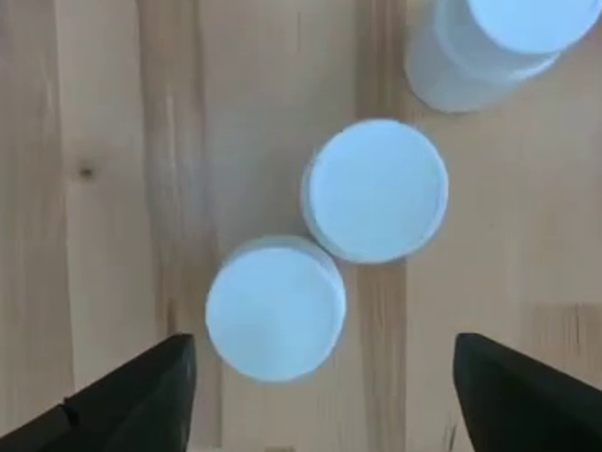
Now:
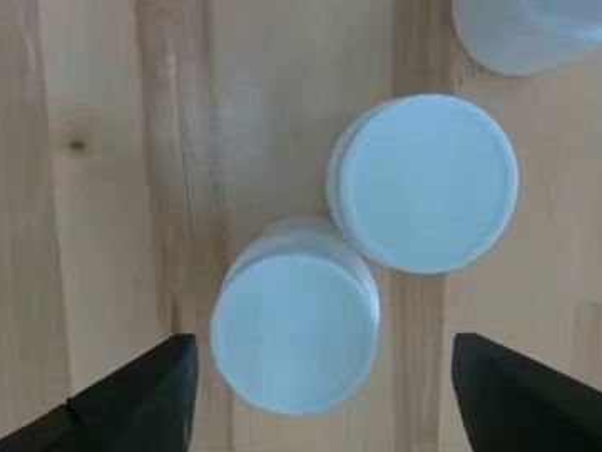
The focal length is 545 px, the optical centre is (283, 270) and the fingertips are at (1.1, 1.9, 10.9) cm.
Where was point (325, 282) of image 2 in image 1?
[300, 268]
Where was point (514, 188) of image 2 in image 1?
[445, 191]
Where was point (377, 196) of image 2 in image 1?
[338, 198]
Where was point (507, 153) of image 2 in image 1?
[439, 165]
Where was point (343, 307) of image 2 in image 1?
[316, 294]
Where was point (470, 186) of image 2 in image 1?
[411, 189]
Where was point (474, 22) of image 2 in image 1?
[419, 70]
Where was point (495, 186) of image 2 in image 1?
[430, 189]
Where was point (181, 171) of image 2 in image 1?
[176, 194]
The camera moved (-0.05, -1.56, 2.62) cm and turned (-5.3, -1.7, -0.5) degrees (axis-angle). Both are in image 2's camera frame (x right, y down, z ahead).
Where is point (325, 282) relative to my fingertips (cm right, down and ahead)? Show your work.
Match in image 1: (300, 268)
Lens distortion: small
Without the rotation = (300, 268) rotated by (5.3, 1.7, 0.5) degrees = (317, 218)
Disparity in y = 218 - 282 = -64 px
Pixels from centre = 218 - 270 = -52 px
Depth = (focal length * move down - pixels from centre * move ahead) / disparity = (545 * (-1.56) - (-52) * 2.62) / (-64) = (-850.2 - (-136.24)) / (-64) = -713.96 / (-64) = 11.2 cm
Right of the camera = (x - centre x) * depth / focal length = (325 - 283) * 11.2 / 545 = 0.9 cm
Down from the camera = (y - centre y) * depth / focal length = (282 - 270) * 11.2 / 545 = 0.2 cm
Offset = (right, down, depth) - fingertips = (0.9, 0.2, 11.2) - (1.1, 1.9, 10.9) = (-0.2, -1.7, 0.3) cm
Would closing now pinch that exact spot? maybe
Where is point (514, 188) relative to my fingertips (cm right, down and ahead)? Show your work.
Match in image 1: (445, 191)
Lens distortion: small
Without the rotation = (445, 191) rotated by (5.3, 1.7, 0.5) degrees = (467, 139)
Disparity in y = 139 - 188 = -49 px
Pixels from centre = 139 - 270 = -131 px
Depth = (focal length * move down - pixels from centre * move ahead) / disparity = (545 * (-1.56) - (-131) * 2.62) / (-49) = (-850.2 - (-343.22)) / (-49) = -506.98 / (-49) = 10.3 cm
Right of the camera = (x - centre x) * depth / focal length = (514 - 283) * 10.3 / 545 = 4.4 cm
Down from the camera = (y - centre y) * depth / focal length = (188 - 270) * 10.3 / 545 = -1.5 cm
Offset = (right, down, depth) - fingertips = (4.4, -1.5, 10.3) - (1.1, 1.9, 10.9) = (3.3, -3.4, -0.6) cm
Would closing now pinch that exact spot? no
